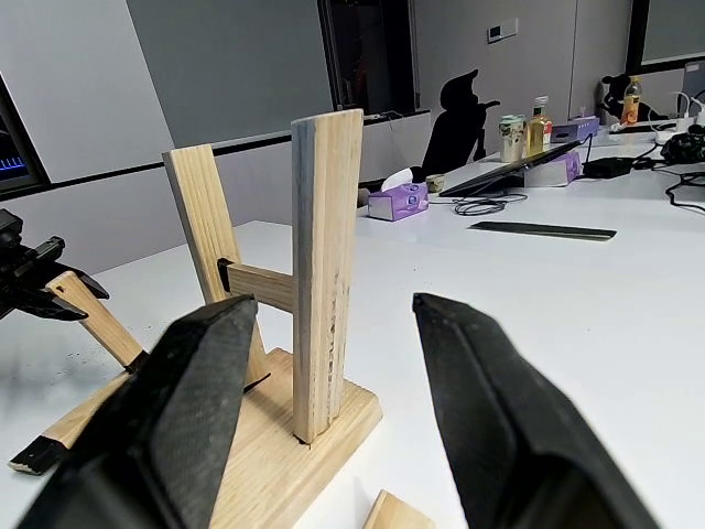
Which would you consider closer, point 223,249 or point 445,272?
point 223,249

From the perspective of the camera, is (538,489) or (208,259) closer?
(538,489)

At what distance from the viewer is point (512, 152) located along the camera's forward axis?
1095 millimetres

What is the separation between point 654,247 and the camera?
17.78 inches

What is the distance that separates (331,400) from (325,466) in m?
0.044

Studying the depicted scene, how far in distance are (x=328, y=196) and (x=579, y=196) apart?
738 mm

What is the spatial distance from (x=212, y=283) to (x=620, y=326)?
382mm

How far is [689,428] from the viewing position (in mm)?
221

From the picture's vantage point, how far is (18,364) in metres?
0.470

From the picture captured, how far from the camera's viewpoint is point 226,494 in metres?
0.219

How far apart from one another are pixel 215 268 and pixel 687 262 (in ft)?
1.763

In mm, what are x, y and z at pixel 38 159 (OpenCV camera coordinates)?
(-1034, -420, 1117)

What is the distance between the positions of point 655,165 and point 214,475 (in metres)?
1.112

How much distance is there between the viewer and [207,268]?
0.901 feet

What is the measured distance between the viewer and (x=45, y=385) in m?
0.410

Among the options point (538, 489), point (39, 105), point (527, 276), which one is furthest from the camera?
point (39, 105)

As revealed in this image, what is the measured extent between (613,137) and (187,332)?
62.17 inches

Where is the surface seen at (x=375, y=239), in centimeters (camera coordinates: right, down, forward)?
(6.1, -8.9, 68.0)

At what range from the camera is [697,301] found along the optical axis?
0.335 meters

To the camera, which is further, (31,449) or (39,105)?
(39,105)

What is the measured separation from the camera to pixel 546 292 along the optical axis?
1.315 feet

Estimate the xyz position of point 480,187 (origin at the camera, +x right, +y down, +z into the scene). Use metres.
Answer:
(0.341, -0.240, 0.840)

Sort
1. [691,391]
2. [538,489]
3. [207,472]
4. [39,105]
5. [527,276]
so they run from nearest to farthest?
[538,489]
[207,472]
[691,391]
[527,276]
[39,105]
